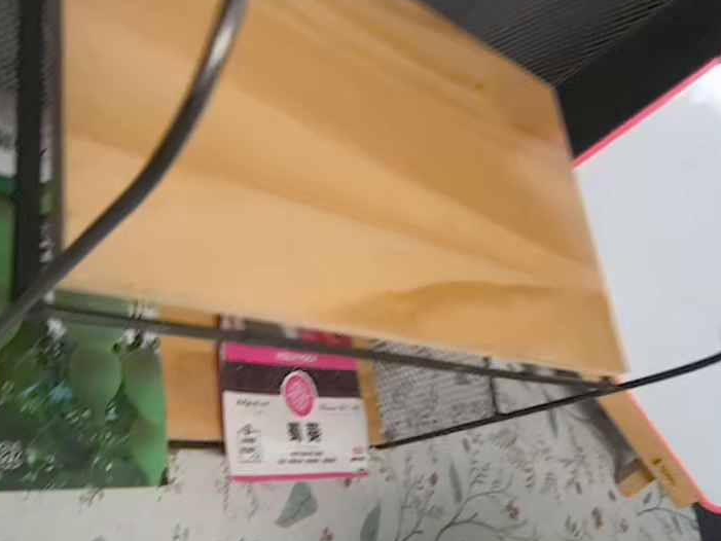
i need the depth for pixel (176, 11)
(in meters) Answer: 0.20
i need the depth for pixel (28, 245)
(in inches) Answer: 6
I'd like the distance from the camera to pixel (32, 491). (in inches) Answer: 10
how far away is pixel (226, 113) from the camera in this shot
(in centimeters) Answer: 20
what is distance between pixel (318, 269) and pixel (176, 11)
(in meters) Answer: 0.08
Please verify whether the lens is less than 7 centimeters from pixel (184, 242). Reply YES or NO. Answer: NO
